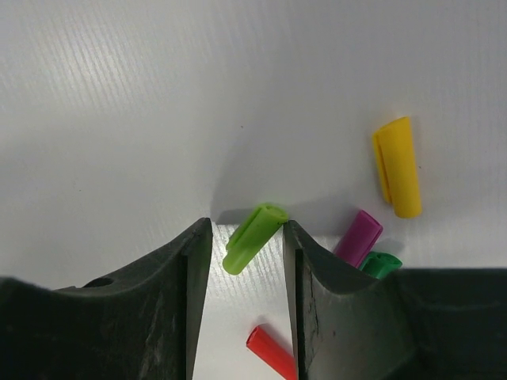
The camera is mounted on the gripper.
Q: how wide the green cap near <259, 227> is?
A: 1.5cm
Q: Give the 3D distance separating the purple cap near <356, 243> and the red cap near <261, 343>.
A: 7.9cm
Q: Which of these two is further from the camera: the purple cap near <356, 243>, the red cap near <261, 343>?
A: the red cap
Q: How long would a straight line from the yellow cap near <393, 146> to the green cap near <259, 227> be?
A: 6.8cm
